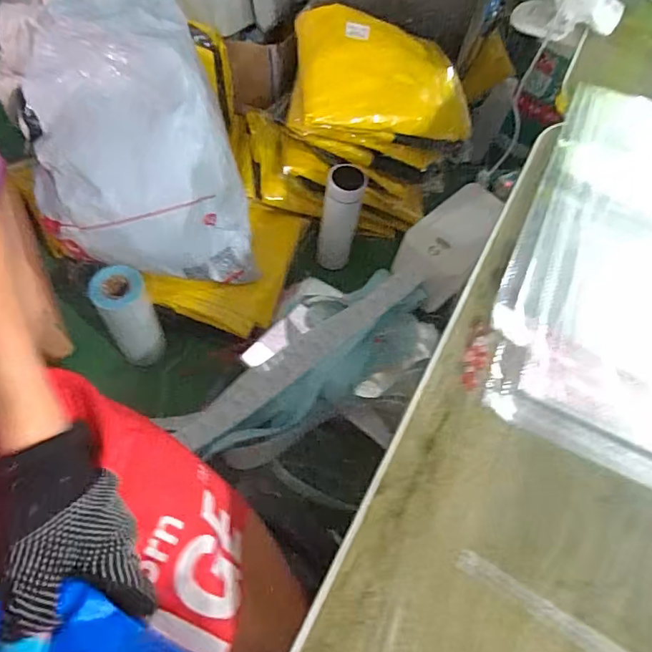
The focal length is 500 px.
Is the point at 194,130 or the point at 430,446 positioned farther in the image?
the point at 194,130

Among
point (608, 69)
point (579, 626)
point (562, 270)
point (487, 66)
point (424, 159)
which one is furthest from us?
point (487, 66)

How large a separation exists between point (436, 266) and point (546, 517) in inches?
21.75

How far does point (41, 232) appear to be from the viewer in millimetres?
880

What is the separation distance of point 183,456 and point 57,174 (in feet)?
1.773

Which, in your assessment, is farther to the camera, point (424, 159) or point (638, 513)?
point (424, 159)

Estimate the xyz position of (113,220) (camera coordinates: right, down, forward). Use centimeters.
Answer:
(-32.3, -16.2, 73.7)

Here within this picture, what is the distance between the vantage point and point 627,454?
40.6cm

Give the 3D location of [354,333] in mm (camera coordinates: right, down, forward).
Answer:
(45, 9, 844)

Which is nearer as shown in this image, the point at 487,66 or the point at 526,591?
the point at 526,591

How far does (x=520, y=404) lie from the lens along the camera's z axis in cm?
41.1

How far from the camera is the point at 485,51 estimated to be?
1005mm

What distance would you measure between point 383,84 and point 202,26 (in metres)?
0.345

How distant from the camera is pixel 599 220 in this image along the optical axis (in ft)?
1.659

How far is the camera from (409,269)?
89.0 centimetres

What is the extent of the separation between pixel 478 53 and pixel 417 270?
1.565 ft

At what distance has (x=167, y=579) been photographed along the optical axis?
0.355 m

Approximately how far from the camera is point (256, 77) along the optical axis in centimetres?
99.4

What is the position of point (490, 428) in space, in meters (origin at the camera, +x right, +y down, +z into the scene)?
(0.127, 0.078, 0.402)

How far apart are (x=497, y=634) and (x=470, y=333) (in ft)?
0.713

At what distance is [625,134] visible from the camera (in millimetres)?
614

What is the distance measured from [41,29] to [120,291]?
40.7 cm

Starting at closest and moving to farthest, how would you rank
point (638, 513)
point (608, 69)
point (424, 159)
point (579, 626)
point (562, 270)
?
point (579, 626) → point (638, 513) → point (562, 270) → point (608, 69) → point (424, 159)
